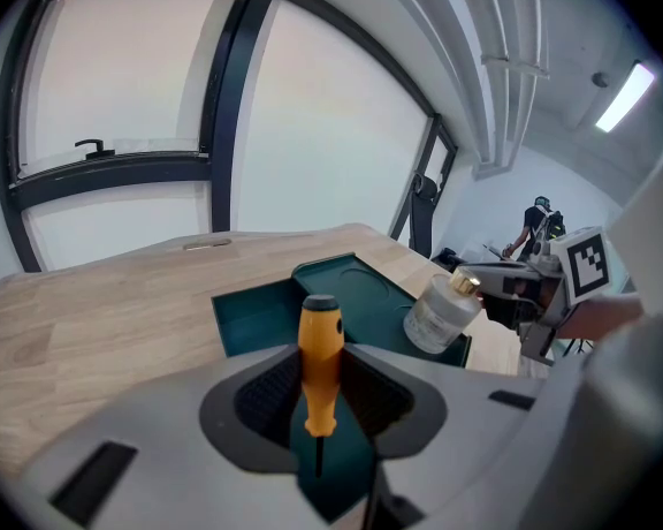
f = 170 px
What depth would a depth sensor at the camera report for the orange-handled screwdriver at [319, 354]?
approximately 10 centimeters
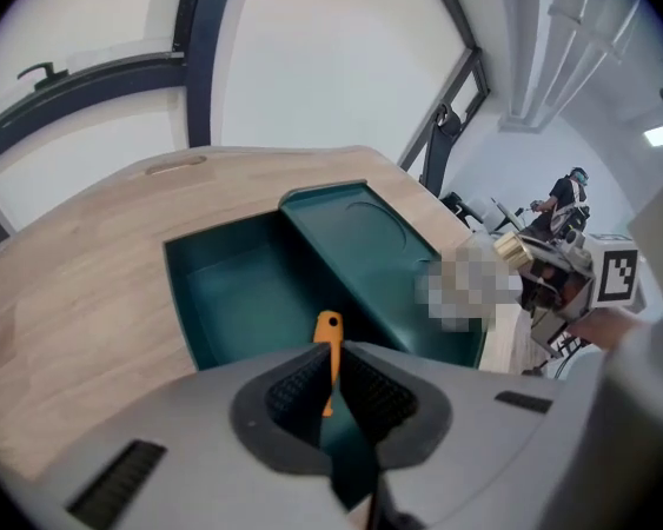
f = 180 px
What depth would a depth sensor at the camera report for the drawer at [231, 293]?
approximately 16 centimeters
